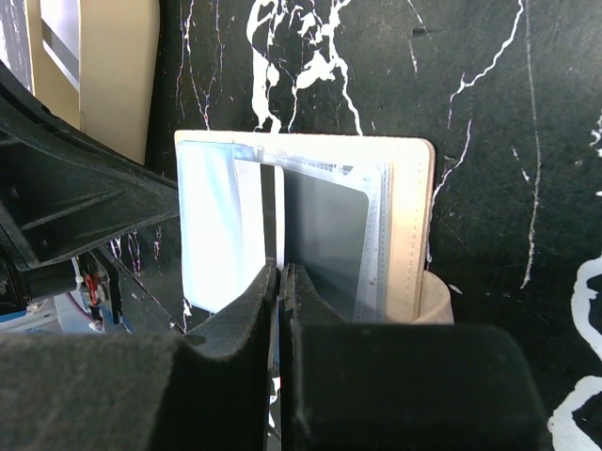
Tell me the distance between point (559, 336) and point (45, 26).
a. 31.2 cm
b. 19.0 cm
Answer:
a
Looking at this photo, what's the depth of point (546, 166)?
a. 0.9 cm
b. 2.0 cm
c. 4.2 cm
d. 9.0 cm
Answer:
d
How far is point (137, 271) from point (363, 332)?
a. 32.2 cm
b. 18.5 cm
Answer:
a
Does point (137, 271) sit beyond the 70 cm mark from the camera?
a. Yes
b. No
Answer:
b
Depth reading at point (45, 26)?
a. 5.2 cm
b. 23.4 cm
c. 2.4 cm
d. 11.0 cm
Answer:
b
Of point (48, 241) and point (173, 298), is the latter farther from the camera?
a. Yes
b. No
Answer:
a
